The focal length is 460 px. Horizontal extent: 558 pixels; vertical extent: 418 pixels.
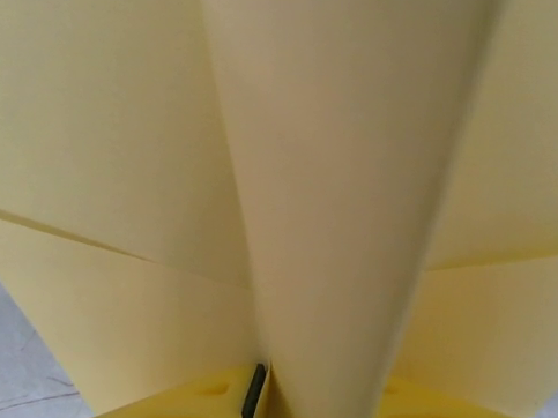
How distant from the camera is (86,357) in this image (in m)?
0.090

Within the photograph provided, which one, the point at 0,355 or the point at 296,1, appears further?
the point at 0,355

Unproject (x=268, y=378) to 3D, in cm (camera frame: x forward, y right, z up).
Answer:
(8.8, -0.2, -3.3)

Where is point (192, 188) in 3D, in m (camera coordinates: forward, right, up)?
(0.079, -0.015, 0.003)

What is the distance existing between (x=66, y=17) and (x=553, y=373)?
0.361ft

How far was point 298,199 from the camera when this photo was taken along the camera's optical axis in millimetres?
79

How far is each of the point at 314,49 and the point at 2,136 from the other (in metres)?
0.054

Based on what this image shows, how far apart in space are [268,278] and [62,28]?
0.176ft

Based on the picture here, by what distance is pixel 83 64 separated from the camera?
7.3 centimetres

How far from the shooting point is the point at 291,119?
0.245ft

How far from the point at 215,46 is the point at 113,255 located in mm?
41

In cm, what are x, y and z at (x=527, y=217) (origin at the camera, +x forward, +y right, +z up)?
(7.9, 4.4, -0.2)

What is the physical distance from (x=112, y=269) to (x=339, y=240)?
42 millimetres

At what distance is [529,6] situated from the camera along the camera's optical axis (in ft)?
0.227

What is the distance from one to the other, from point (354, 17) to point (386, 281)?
46 millimetres

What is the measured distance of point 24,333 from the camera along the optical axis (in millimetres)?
90

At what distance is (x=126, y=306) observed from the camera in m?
0.086

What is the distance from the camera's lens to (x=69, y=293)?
86 mm

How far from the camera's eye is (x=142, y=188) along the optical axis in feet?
0.261
